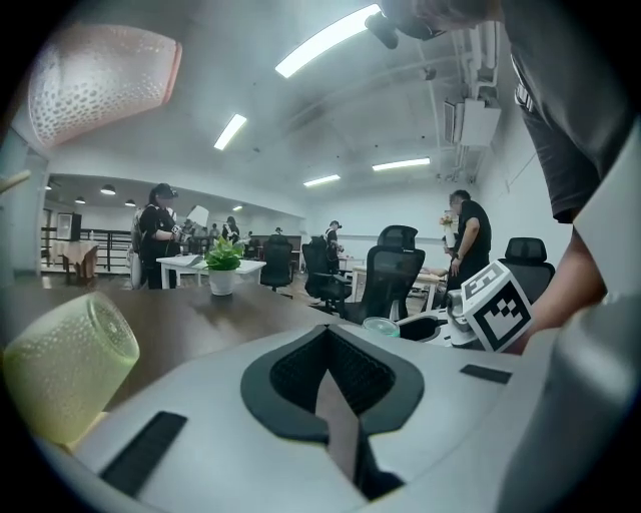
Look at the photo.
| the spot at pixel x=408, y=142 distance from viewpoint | 103 in |
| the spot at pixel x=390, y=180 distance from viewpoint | 167 in |
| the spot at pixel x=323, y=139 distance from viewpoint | 119 in |
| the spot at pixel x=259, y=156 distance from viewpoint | 145 in |
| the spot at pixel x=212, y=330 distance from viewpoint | 11 in |
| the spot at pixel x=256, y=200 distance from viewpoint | 175 in |
